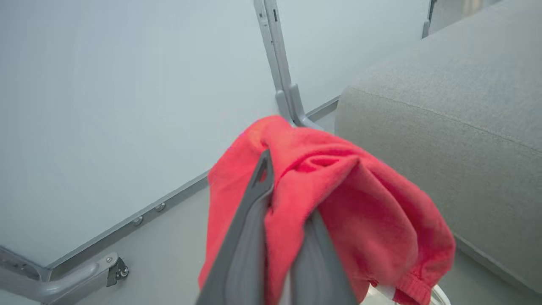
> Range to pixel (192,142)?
0.685 meters.
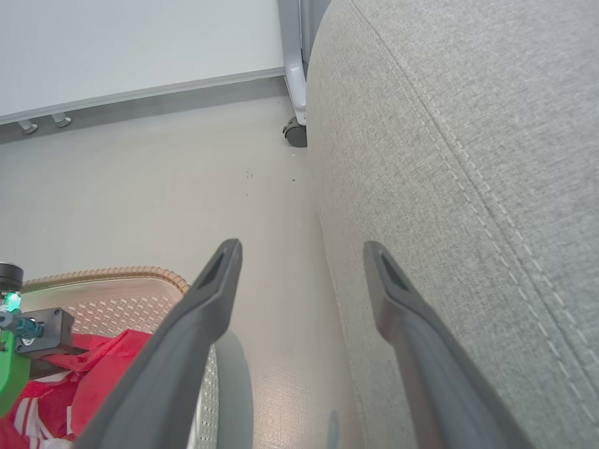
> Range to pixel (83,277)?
0.312 meters.
